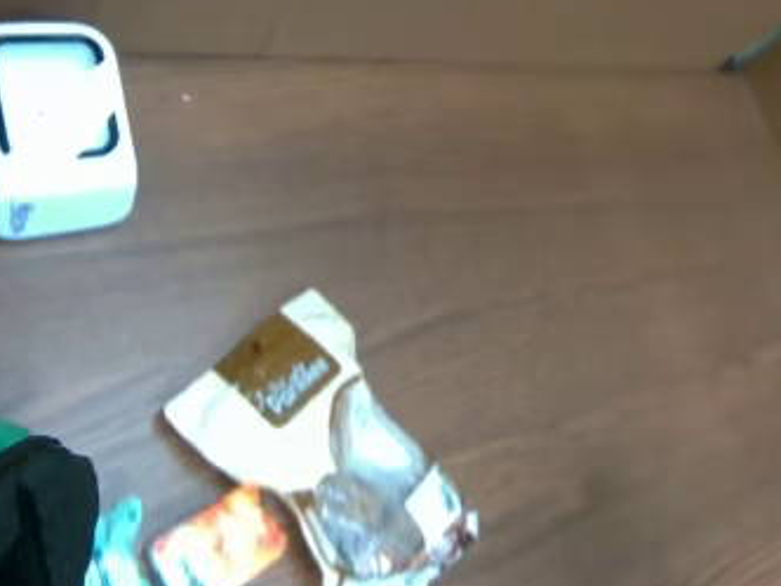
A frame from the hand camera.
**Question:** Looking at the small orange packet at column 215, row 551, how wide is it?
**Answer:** 5.1 cm

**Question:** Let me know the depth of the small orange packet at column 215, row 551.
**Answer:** 47.6 cm

